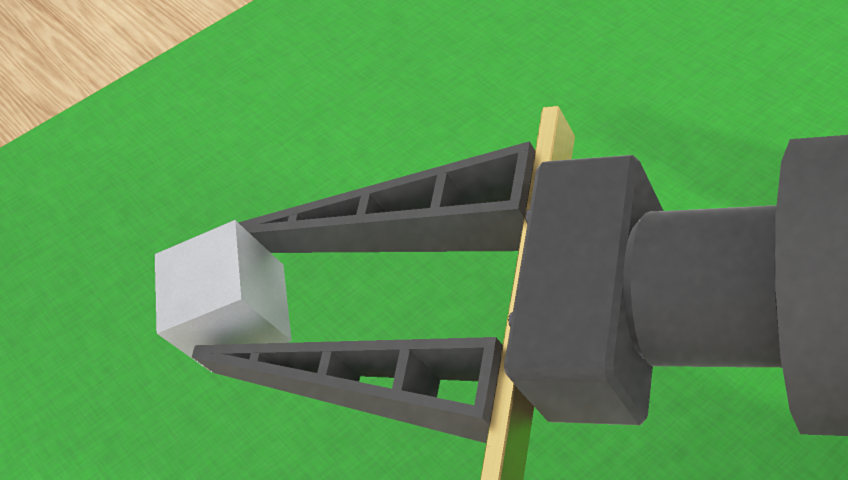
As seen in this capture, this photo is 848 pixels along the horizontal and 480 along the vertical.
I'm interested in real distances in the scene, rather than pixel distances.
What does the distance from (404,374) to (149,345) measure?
32.9cm

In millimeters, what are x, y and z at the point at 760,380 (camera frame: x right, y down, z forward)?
(168, 70, 557)

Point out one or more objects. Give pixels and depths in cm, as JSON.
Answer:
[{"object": "cube", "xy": [220, 291], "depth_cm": 37.1}]

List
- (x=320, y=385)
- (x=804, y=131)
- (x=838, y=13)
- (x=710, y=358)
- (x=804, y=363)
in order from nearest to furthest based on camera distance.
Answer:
(x=804, y=363)
(x=710, y=358)
(x=320, y=385)
(x=804, y=131)
(x=838, y=13)

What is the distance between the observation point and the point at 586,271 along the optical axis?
312 mm

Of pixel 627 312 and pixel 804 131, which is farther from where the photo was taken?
pixel 804 131

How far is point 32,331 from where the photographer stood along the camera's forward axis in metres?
0.642

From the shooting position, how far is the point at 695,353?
30.4 centimetres

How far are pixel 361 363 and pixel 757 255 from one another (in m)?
0.128

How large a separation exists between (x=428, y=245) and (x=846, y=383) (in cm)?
14.8

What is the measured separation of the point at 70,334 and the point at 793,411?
46.2 cm

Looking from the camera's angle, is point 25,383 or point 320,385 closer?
point 320,385

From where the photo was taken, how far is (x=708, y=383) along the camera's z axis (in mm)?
560

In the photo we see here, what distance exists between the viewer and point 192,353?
0.376 m

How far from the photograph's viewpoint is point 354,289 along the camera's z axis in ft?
2.070

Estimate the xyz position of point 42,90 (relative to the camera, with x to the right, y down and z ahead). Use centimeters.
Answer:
(-76.4, -29.9, 223.9)

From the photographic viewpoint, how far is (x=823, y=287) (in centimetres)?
26.5

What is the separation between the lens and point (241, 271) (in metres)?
0.374
